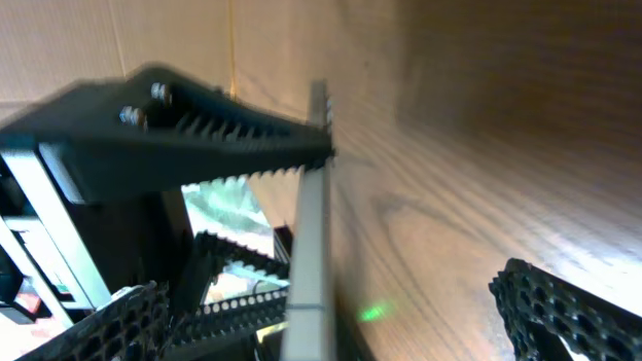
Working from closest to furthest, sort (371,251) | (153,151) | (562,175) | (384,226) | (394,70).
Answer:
(153,151) < (562,175) < (394,70) < (384,226) < (371,251)

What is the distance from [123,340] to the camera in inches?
3.01

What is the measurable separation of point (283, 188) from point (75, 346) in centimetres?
46.4

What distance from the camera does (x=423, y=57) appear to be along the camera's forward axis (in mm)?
204

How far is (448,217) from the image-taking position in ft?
0.674

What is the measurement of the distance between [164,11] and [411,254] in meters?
0.666

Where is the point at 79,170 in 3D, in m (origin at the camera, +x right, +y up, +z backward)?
(-0.061, 0.003, -0.083)

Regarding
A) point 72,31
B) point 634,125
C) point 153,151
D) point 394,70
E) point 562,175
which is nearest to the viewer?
point 153,151

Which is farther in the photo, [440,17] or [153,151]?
[440,17]

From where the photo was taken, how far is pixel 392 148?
248mm

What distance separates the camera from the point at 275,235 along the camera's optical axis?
54.4 centimetres

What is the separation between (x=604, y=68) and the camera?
12.0cm

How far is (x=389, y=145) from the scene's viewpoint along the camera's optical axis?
25.0cm

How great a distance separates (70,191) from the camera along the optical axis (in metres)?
0.085

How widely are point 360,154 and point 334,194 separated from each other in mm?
76

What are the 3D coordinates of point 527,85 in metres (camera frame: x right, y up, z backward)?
(0.092, 0.042, -0.147)

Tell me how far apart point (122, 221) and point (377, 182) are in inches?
7.66

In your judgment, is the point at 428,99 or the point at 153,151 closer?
the point at 153,151

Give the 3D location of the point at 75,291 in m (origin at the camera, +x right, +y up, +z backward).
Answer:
(-0.077, -0.035, -0.104)

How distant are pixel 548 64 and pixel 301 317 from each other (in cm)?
14.3

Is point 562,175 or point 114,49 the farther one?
point 114,49

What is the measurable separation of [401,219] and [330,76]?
0.155m

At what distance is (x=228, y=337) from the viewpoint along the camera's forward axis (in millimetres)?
144
